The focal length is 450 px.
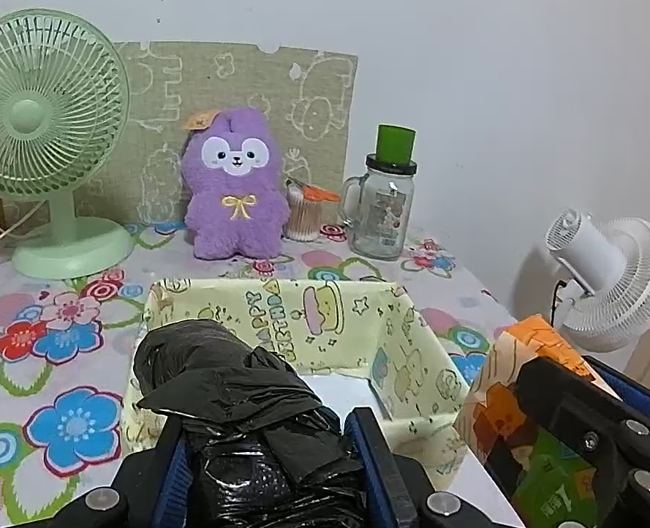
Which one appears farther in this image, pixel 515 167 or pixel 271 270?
pixel 515 167

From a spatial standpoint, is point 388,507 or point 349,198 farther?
point 349,198

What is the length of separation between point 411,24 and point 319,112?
0.709 feet

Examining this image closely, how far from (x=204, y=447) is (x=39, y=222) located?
670 millimetres

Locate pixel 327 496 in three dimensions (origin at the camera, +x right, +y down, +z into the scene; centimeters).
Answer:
(0.2, 4.9, 8.6)

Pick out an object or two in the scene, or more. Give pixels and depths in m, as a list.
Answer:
- green desk fan (38, 140): 0.373 m
- crumpled black plastic bag (265, 461): 0.089 m
- yellow cartoon-print box (403, 322): 0.332 m
- green lid (395, 145): 0.586 m
- purple plush (235, 183): 0.566 m
- floral tablecloth (31, 374): 0.328 m

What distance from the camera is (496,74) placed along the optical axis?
0.718 metres

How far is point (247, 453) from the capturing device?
0.295 feet

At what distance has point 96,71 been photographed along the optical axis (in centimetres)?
38.3

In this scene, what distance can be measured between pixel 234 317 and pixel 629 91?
3.330 ft

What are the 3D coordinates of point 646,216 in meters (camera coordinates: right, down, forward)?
(0.874, -0.146, 0.983)

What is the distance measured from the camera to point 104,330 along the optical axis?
404 millimetres

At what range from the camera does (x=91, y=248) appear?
0.519 meters

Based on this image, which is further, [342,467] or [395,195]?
[395,195]

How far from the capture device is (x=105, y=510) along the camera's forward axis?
63 mm

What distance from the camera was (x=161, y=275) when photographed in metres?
0.519

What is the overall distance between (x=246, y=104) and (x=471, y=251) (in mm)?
511

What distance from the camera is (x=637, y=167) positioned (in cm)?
90.4
